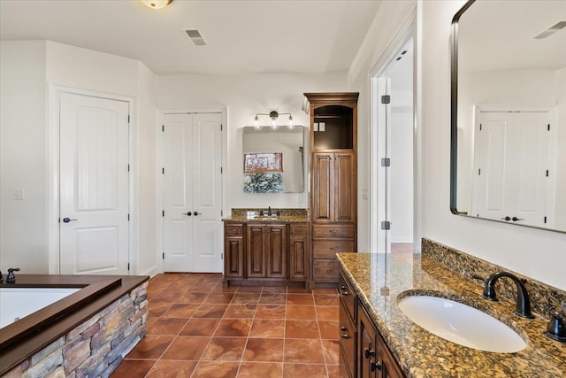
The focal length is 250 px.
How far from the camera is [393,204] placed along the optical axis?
489cm

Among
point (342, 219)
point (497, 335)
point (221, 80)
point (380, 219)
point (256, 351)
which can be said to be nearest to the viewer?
point (497, 335)

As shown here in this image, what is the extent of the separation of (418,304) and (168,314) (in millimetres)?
2541

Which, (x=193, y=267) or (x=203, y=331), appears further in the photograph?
(x=193, y=267)

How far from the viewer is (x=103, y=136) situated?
328cm

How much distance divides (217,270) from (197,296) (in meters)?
0.78

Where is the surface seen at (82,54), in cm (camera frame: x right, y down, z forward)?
(-247, -166, 314)

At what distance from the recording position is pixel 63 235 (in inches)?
119

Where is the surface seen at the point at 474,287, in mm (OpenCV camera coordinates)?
(791, 405, 1051)

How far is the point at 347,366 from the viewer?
4.29 ft

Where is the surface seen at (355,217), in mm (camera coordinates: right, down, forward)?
(907, 356, 3201)

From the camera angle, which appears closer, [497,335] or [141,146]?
[497,335]

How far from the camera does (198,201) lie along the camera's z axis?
388 cm

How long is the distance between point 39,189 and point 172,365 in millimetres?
2599

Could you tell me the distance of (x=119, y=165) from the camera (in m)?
3.39

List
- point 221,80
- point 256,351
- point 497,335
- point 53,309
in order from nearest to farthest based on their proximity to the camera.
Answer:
1. point 497,335
2. point 53,309
3. point 256,351
4. point 221,80

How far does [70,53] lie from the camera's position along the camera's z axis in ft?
10.1

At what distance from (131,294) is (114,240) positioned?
1611mm

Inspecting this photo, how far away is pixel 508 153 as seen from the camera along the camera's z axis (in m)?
0.98

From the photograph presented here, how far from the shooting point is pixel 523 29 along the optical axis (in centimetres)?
93

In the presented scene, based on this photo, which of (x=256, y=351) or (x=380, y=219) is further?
(x=380, y=219)

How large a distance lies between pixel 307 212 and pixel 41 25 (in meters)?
3.70

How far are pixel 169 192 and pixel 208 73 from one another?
1887 mm
